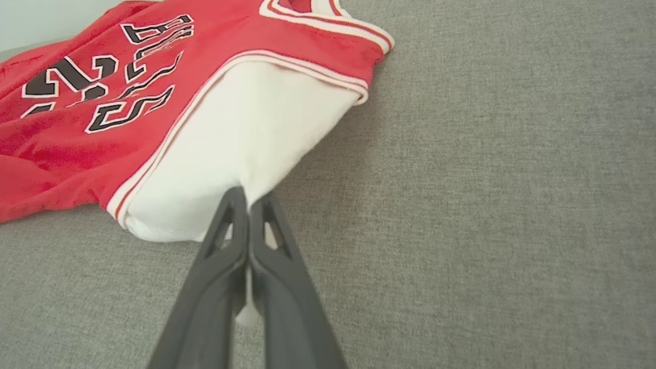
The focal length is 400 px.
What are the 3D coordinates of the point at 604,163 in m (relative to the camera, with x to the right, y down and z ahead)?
(0.105, -0.009, 0.169)

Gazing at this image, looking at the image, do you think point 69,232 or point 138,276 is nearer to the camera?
point 138,276

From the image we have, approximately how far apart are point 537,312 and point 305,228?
0.089 m

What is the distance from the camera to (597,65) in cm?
19.5

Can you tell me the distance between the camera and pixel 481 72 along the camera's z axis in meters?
0.208

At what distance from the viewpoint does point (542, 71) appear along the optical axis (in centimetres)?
20.0

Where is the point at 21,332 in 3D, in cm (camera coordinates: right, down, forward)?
(-15.9, 7.9, 18.8)

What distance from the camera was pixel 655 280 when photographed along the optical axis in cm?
14.5

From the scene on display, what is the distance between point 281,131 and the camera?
136 millimetres

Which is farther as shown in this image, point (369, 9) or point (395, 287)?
point (369, 9)

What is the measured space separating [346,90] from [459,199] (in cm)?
6.6

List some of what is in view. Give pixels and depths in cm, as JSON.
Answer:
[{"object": "white sleeve", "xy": [239, 132], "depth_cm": 13.2}]

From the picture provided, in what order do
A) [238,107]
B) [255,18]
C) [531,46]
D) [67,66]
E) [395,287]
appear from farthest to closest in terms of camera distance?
[67,66], [255,18], [531,46], [395,287], [238,107]

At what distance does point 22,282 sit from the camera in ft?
0.666

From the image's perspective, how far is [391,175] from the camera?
185 millimetres

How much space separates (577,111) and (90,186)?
24.5cm

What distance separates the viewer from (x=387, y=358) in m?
0.149

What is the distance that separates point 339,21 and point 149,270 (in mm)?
175
